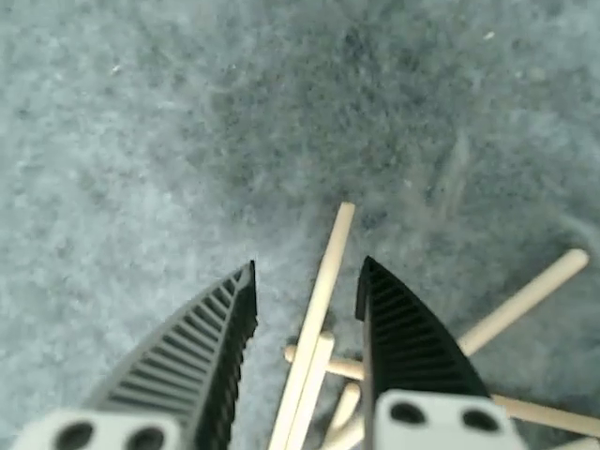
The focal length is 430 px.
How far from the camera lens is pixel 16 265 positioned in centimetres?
14.6

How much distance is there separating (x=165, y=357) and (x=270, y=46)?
0.271ft

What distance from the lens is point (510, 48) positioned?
0.11 meters

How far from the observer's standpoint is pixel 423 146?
12.3 cm

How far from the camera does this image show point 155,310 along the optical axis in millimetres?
147

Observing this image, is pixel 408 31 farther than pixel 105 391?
Yes

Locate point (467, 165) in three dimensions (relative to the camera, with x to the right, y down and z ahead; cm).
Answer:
(5.1, -1.6, 12.4)

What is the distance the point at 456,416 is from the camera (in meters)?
0.07

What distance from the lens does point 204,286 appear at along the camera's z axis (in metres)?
0.14

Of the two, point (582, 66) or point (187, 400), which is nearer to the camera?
point (187, 400)

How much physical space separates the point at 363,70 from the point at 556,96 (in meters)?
0.05

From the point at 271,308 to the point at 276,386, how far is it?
3.2cm

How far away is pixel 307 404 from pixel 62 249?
0.10 metres

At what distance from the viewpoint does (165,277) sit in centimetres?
14.3

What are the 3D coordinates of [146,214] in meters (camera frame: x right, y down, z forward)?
(-0.046, -0.002, 0.135)

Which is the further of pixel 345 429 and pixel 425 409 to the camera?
pixel 345 429

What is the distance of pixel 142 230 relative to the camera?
5.42 inches

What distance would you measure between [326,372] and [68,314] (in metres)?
0.09

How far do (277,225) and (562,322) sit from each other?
95 millimetres

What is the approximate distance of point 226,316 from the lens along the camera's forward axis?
0.10 metres

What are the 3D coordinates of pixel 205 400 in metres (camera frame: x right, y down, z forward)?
(-0.016, 0.034, 0.080)
